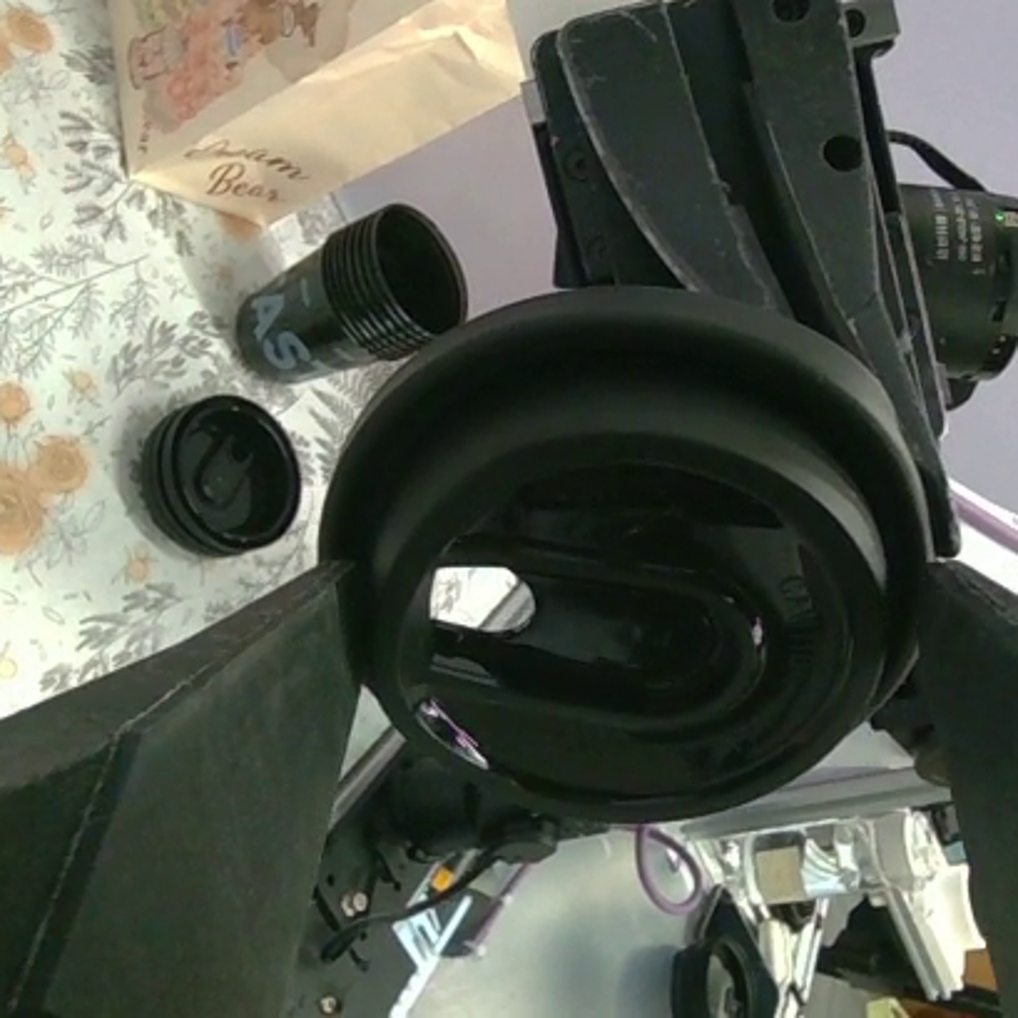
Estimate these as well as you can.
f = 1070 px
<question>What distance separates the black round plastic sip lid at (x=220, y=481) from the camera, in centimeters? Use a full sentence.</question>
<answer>The z-distance from the camera to the black round plastic sip lid at (x=220, y=481) is 60.2 cm.</answer>
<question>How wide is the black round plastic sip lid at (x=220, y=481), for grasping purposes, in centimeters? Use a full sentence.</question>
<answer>The real-world width of the black round plastic sip lid at (x=220, y=481) is close to 8.2 cm.</answer>
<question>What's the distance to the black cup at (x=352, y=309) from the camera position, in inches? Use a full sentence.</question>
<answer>Looking through the camera, the black cup at (x=352, y=309) is about 25.0 in away.</answer>
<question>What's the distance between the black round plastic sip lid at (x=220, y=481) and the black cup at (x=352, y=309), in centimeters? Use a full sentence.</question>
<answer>Measured point to point, the black round plastic sip lid at (x=220, y=481) and the black cup at (x=352, y=309) are 12.4 cm apart.</answer>
